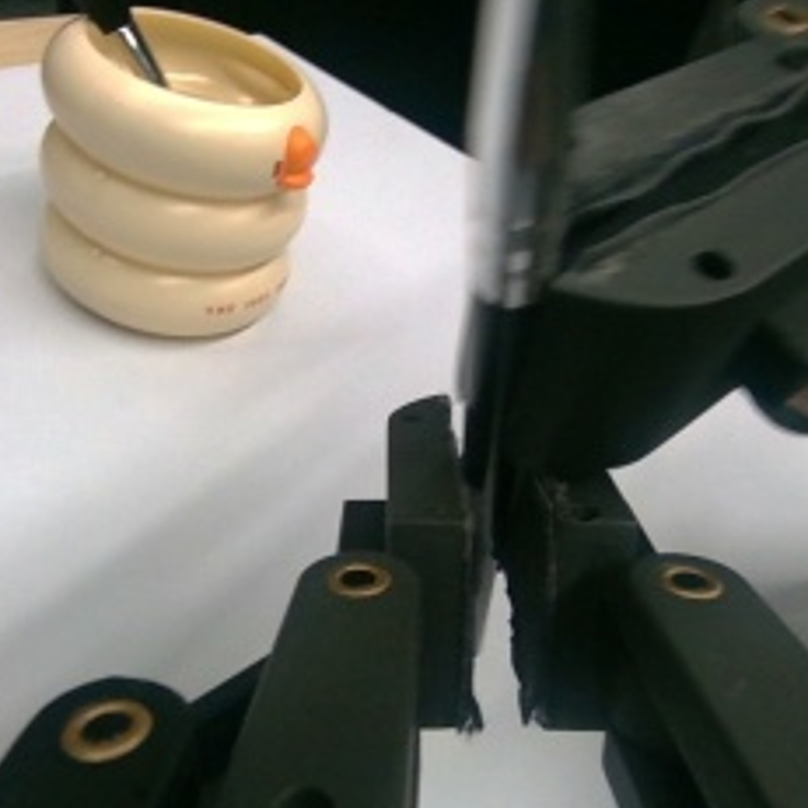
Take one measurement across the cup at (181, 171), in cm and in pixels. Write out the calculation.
Real span: about 9.4 cm
Endpoints: (43, 171), (309, 171)
Apparent span = 309 - 43 = 266 px
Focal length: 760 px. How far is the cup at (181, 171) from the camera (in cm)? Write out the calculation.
Distance = focal length * real span / apparent span = 760 * 9.4 / 266 = 26.9 cm
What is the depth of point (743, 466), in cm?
37.9
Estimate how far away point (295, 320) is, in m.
0.345
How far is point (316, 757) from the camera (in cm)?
5.2
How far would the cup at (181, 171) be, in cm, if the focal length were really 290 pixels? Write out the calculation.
Distance = focal length * real span / apparent span = 290 * 9.4 / 266 = 10.2 cm
